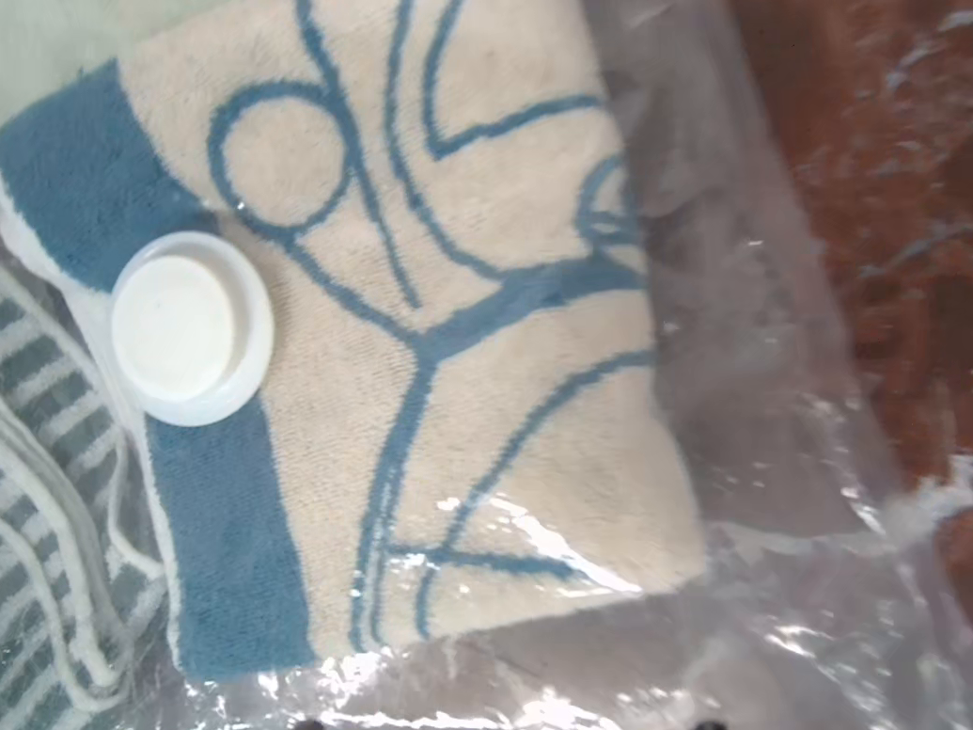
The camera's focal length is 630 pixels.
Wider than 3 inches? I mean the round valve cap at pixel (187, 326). No.
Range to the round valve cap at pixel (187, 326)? 15.6 centimetres.
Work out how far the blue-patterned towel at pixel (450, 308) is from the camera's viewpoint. 15.7 centimetres.
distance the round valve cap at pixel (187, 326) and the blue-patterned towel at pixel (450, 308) 6.5 centimetres.
